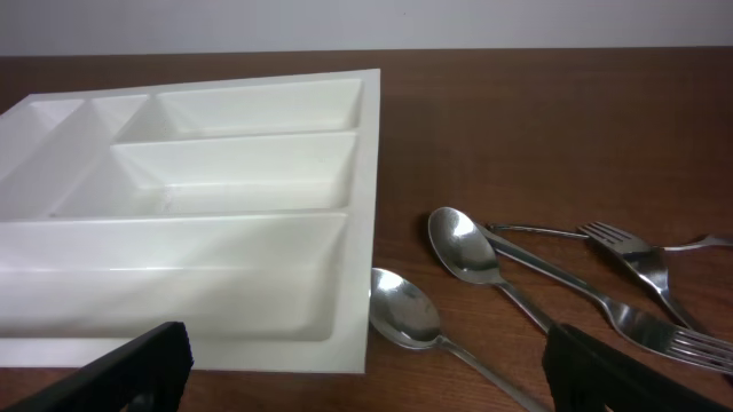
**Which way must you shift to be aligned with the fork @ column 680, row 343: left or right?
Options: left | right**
right

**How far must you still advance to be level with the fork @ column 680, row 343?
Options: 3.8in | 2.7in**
3.8in

